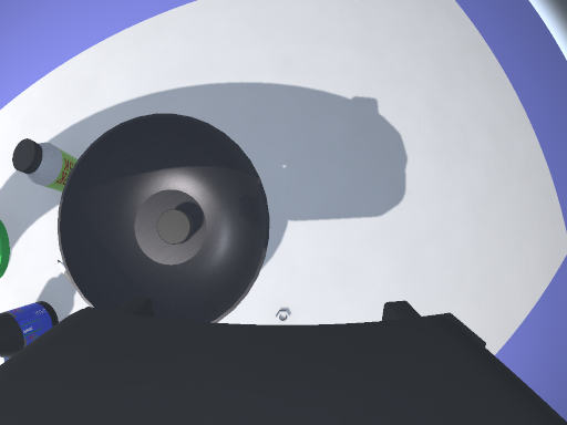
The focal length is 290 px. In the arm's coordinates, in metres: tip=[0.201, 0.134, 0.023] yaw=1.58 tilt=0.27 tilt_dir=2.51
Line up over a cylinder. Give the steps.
Cylinder: pixel (175, 227)
Going straight down, the gripper lands at: (249, 280)
Gap right in the image ~ -0.072 m
Gap up in the image ~ 0.044 m
Image right, in the arm's axes = (cos(yaw), sin(yaw)) = (cos(1.58), sin(1.58)) = (-0.009, 1.000)
Image up, in the arm's axes = (-sin(yaw), cos(yaw)) = (-1.000, -0.009)
Move = gap right * image right + gap up * image up = -0.072 * (-0.009, 1.000) + 0.044 * (-1.000, -0.009) = (-0.043, -0.072) m
Goal = tip + move = (0.201, 0.134) + (-0.043, -0.072) = (0.158, 0.062) m
Distance to move = sqrt((-0.043)**2 + (-0.072)**2) = 0.084 m
Lined up to begin with (within 0.02 m)? 0.084 >= 0.02, so no
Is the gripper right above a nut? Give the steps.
Nut: pixel (282, 320)
Going straight down, the gripper lands at: (249, 280)
Gap right in the image ~ 0.040 m
Gap up in the image ~ -0.054 m
Image right, in the arm's axes = (cos(yaw), sin(yaw)) = (cos(1.58), sin(1.58)) = (-0.009, 1.000)
Image up, in the arm's axes = (-sin(yaw), cos(yaw)) = (-1.000, -0.009)
Move = gap right * image right + gap up * image up = 0.040 * (-0.009, 1.000) + (-0.054) * (-1.000, -0.009) = (0.054, 0.040) m
Goal = tip + move = (0.201, 0.134) + (0.054, 0.040) = (0.255, 0.174) m
Distance to move = sqrt(0.054**2 + 0.040**2) = 0.067 m
Lined up (within 0.02 m)? 0.067 >= 0.02, so no
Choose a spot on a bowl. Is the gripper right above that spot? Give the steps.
Bowl: pixel (132, 204)
Going straight down, the gripper lands at: (249, 280)
Gap right in the image ~ -0.127 m
Gap up in the image ~ 0.068 m
Image right, in the arm's axes = (cos(yaw), sin(yaw)) = (cos(1.58), sin(1.58)) = (-0.009, 1.000)
Image up, in the arm's axes = (-sin(yaw), cos(yaw)) = (-1.000, -0.009)
Move = gap right * image right + gap up * image up = -0.127 * (-0.009, 1.000) + 0.068 * (-1.000, -0.009) = (-0.067, -0.128) m
Goal = tip + move = (0.201, 0.134) + (-0.067, -0.128) = (0.134, 0.006) m
Distance to move = sqrt((-0.067)**2 + (-0.128)**2) = 0.144 m
Lined up (within 0.02 m)? 0.144 >= 0.02, so no
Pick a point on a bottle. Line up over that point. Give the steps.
Bottle: pixel (43, 163)
Going straight down, the gripper lands at: (249, 280)
Gap right in the image ~ -0.197 m
Gap up in the image ~ 0.095 m
Image right, in the arm's axes = (cos(yaw), sin(yaw)) = (cos(1.58), sin(1.58)) = (-0.009, 1.000)
Image up, in the arm's axes = (-sin(yaw), cos(yaw)) = (-1.000, -0.009)
Move = gap right * image right + gap up * image up = -0.197 * (-0.009, 1.000) + 0.095 * (-1.000, -0.009) = (-0.093, -0.198) m
Goal = tip + move = (0.201, 0.134) + (-0.093, -0.198) = (0.108, -0.064) m
Distance to move = sqrt((-0.093)**2 + (-0.198)**2) = 0.219 m
Lined up to begin with (within 0.02 m)? 0.219 >= 0.02, so no
